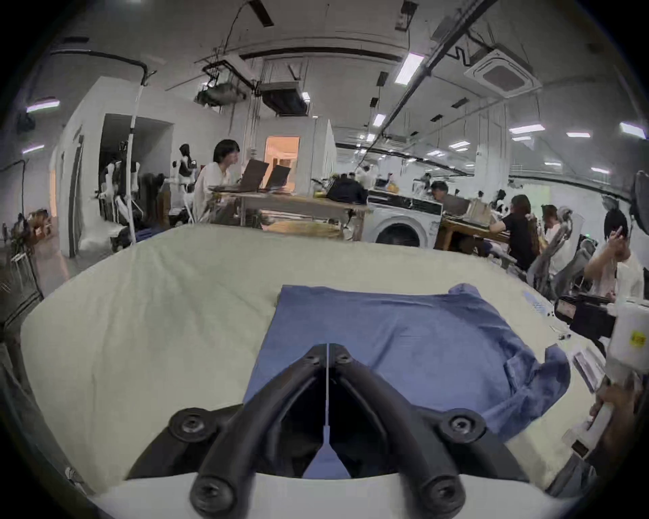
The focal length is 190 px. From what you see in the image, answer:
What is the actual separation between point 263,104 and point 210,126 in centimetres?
194.8

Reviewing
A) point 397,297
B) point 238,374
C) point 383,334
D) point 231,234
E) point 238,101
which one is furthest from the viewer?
point 238,101

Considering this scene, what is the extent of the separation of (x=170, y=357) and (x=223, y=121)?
6522 millimetres

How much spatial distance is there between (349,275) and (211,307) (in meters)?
0.39

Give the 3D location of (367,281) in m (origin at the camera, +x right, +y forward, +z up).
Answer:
(0.123, 0.547, -0.062)

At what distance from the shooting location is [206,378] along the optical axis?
20.3cm

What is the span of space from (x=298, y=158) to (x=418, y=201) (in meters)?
5.29

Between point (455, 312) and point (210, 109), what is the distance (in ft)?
21.03

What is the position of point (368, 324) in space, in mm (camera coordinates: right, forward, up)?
(87, 364, -129)

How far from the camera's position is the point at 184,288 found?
379 mm

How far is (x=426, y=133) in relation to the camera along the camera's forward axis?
6.02 metres

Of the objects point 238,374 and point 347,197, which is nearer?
point 238,374

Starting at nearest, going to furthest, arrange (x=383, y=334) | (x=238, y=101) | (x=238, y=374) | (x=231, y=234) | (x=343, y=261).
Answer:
1. (x=238, y=374)
2. (x=383, y=334)
3. (x=343, y=261)
4. (x=231, y=234)
5. (x=238, y=101)

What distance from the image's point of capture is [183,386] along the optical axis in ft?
0.59

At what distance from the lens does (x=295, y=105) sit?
165.04 inches

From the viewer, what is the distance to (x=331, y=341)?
1.030 feet

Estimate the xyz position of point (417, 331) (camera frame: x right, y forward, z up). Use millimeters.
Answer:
(191, 350, -148)

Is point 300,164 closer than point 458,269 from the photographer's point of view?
No

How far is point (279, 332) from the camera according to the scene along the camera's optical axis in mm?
317

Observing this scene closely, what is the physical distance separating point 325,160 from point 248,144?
2.50m

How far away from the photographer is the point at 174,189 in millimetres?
3251

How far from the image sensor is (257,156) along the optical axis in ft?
17.57

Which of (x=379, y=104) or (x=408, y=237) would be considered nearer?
(x=408, y=237)
